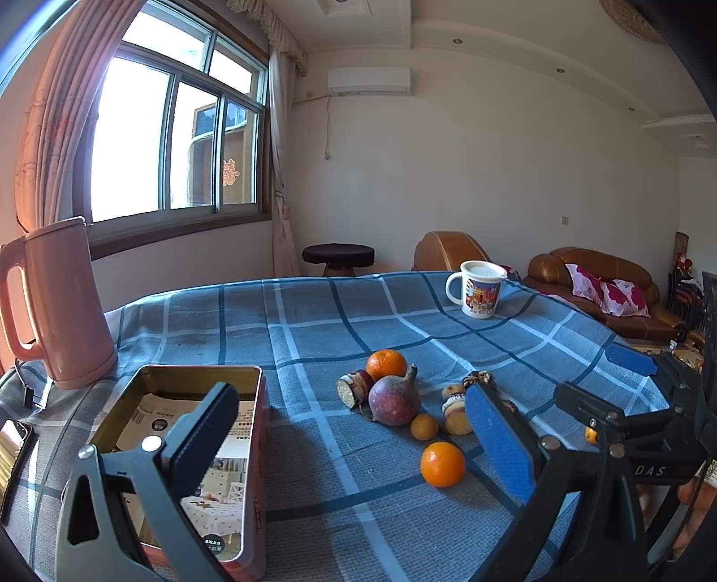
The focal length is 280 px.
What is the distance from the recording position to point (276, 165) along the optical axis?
2137 mm

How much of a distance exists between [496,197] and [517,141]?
26.67 inches

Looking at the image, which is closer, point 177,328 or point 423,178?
point 177,328

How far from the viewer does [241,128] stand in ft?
5.995

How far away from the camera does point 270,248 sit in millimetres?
2412

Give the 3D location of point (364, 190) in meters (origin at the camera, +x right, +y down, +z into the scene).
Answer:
(0.132, -1.096, 2.425)

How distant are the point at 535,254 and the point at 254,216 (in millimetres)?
2710

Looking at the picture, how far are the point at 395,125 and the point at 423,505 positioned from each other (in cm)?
274.8

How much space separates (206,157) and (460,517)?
208.3cm

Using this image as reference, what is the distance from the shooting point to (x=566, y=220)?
2.113 metres

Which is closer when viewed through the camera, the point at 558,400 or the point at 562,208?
the point at 558,400

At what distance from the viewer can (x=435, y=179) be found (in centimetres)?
227.5

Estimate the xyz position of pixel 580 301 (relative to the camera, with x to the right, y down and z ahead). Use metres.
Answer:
(1.812, -0.040, 1.598)

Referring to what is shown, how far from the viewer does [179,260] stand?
51.17 inches

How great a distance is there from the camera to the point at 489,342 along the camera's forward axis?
0.418m

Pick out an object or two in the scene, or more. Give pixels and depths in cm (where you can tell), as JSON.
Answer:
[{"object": "phone", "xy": [14, 452]}, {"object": "purple fruit", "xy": [395, 400], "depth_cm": 23.6}, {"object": "stool", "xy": [339, 256], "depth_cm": 213.6}, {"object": "brown sofa", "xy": [596, 278]}, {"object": "pink kettle", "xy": [67, 305]}, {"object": "open pink tin", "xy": [179, 403], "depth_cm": 25.2}]

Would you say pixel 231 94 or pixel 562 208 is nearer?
pixel 231 94

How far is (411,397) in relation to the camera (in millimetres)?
240
